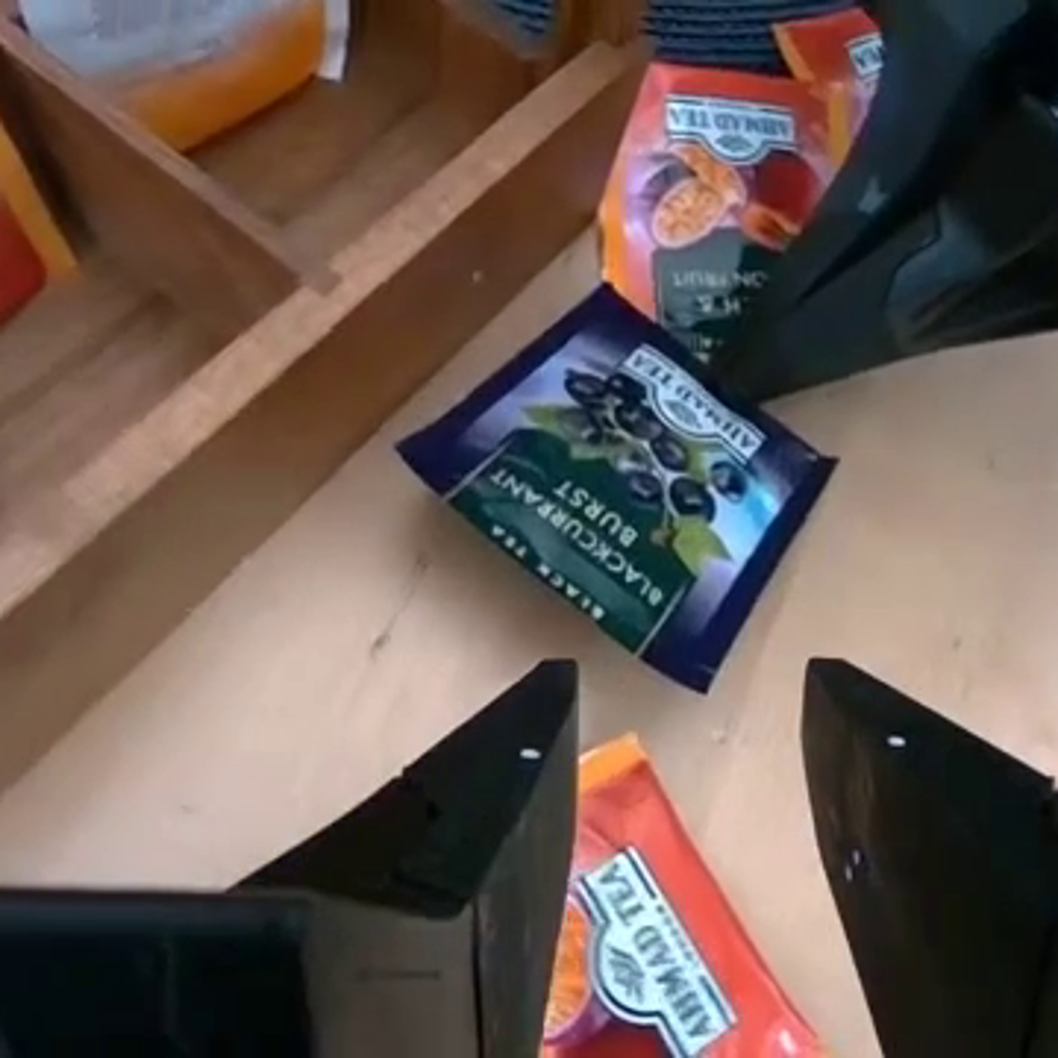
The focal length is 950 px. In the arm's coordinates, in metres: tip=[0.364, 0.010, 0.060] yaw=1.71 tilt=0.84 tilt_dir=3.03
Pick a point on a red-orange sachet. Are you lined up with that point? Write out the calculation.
Red-orange sachet: at (612, 941)
Where the gripper would land if it went straight down: (543, 797)
Gap right in the picture ≈ 0.012 m
Gap up in the picture ≈ -0.023 m
Picture right, in the arm's axes = (cos(yaw), sin(yaw)) = (cos(1.71), sin(1.71)) = (-0.139, 0.990)
Picture up, in the arm's axes = (-sin(yaw), cos(yaw)) = (-0.990, -0.139)
Move = gap right × picture right + gap up × picture up = 0.012 × (-0.139, 0.990) + (-0.023) × (-0.990, -0.139) = (0.021, 0.015) m
Target = tip + move = (0.364, 0.010) + (0.021, 0.015) = (0.385, 0.025) m
Distance to move = √(0.021² + 0.015²) = 0.026 m
Lined up (within 0.02 m)? 0.026 ≥ 0.02, so no
